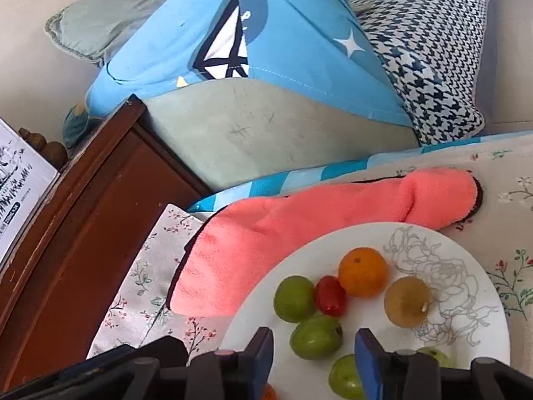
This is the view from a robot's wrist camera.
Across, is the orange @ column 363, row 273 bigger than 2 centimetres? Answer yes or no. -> Yes
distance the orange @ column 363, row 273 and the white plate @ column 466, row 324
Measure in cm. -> Approx. 7.2 centimetres
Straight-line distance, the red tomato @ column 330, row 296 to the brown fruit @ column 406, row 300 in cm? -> Approx. 5.6 centimetres
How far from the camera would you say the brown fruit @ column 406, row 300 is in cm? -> Approx. 20.0 centimetres
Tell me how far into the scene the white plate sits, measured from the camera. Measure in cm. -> Approx. 18.5 centimetres
